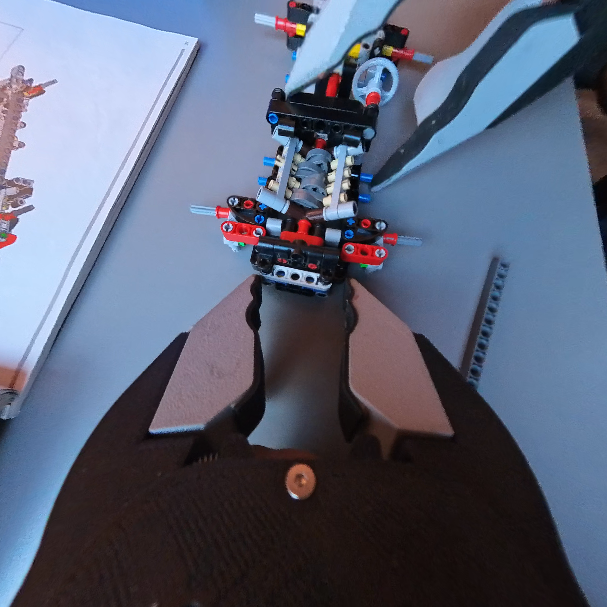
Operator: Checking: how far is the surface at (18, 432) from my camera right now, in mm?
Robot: 125 mm or so.
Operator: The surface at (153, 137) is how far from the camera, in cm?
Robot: The depth is 17.1 cm.
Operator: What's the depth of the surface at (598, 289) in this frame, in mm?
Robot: 169 mm.
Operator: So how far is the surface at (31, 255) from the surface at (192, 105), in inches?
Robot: It comes to 5.6 in.
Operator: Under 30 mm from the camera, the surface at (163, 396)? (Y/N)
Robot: N.
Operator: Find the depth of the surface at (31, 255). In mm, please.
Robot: 143 mm.
